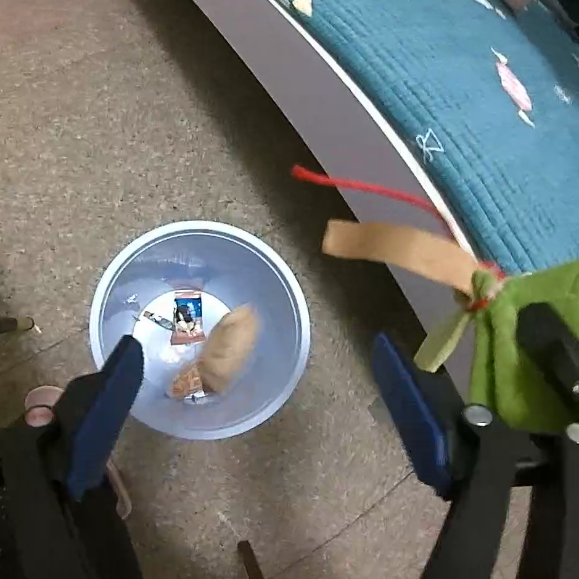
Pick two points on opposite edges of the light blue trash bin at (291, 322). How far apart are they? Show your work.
Actual size ≈ 24.7 cm
Opposite edges: (133, 240), (269, 418)
Size in pixels = √((269 - 133)² + (418 - 240)²) = 224 px
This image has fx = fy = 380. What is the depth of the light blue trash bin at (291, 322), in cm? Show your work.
Depth = focal length · actual size / size in pixels = 380 · 24.7 / 224 = 41.9 cm
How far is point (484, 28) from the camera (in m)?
0.504
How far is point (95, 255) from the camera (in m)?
0.649
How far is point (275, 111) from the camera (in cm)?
84.7
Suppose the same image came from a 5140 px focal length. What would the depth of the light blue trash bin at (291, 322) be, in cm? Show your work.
Depth = focal length · actual size / size in pixels = 5140 · 24.7 / 224 = 566.8 cm
